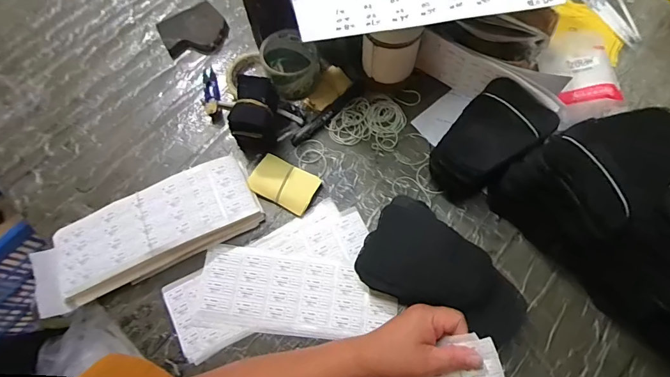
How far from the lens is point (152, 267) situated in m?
0.502

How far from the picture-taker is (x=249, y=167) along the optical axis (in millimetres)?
569

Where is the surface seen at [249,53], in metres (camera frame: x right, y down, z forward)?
(-0.142, -0.224, 0.638)

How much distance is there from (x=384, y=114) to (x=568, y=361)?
406mm

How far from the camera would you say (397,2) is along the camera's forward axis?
449 mm

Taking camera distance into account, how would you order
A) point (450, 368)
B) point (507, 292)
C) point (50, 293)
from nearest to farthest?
point (450, 368), point (507, 292), point (50, 293)

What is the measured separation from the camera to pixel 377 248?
498 millimetres

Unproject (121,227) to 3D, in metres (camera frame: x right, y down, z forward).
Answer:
(-0.273, 0.049, 0.498)

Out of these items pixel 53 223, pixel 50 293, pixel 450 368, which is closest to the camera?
pixel 450 368

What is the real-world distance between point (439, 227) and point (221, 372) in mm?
304

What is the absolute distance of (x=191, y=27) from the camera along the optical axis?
65.1cm

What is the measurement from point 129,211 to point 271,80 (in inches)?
10.25

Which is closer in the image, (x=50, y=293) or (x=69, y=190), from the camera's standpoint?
(x=50, y=293)

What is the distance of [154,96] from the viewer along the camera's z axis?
616 mm

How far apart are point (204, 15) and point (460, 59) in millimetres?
436

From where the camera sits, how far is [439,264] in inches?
18.90

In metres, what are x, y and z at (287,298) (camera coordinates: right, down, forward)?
(-0.062, 0.142, 0.498)

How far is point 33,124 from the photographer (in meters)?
0.590

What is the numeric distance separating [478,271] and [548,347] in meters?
0.132

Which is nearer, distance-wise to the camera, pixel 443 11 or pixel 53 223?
pixel 443 11

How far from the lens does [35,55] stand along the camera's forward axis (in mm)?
652

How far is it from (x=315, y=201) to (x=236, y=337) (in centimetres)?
20.3

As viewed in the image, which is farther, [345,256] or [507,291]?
[345,256]
